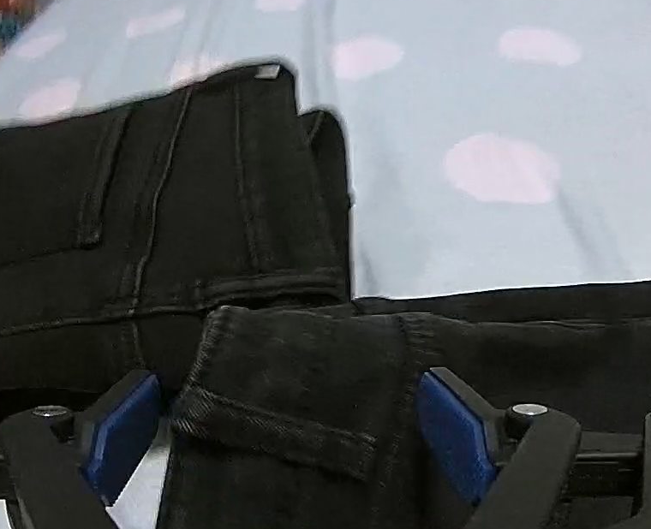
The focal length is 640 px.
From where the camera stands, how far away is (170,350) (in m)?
0.216

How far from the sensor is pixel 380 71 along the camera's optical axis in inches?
18.38

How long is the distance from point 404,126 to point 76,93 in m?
0.298

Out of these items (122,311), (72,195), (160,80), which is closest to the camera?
(122,311)

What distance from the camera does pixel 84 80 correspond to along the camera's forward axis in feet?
1.771

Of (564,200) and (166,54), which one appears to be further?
(166,54)

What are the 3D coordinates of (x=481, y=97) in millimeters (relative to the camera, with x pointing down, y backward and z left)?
(-116, -427, -110)

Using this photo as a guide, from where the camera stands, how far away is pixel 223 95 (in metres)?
0.310

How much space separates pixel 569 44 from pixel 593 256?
0.253 m

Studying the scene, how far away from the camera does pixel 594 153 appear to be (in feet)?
1.199

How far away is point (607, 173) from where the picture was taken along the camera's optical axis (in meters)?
0.350

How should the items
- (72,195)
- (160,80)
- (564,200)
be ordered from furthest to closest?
(160,80)
(564,200)
(72,195)

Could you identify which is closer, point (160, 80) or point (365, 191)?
point (365, 191)

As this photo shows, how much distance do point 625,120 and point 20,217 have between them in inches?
14.61

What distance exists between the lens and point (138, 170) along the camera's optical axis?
27.7 centimetres

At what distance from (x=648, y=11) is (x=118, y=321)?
1.812 ft

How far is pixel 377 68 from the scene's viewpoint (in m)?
0.470

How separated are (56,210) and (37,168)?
43 mm

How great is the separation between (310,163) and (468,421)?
0.584 ft

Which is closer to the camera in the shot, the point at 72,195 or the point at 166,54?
the point at 72,195

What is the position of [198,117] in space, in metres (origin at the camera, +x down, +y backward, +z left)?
(-0.071, -0.299, 0.061)

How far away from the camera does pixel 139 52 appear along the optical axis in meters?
0.565

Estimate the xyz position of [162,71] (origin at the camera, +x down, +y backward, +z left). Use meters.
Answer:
(-0.167, -0.523, 0.141)
